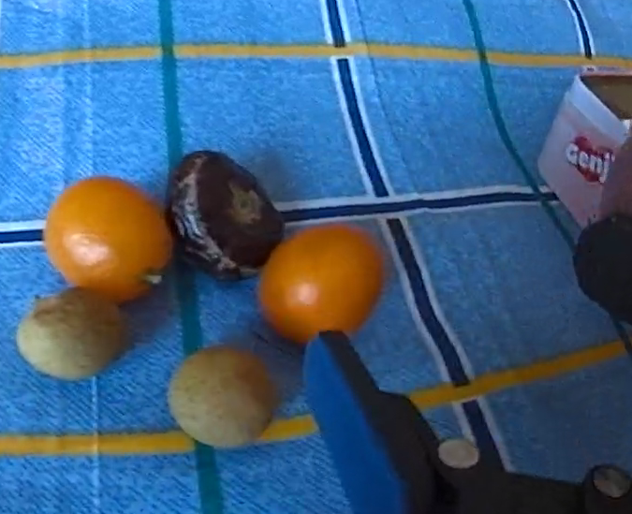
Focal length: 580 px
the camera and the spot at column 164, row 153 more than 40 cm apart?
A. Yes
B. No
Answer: B
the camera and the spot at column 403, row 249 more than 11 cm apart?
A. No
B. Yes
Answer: B
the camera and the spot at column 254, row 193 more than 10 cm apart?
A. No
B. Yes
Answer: B
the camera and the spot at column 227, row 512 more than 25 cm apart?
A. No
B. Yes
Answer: A
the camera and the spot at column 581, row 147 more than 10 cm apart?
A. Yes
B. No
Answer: A
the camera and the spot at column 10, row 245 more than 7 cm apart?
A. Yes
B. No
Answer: A
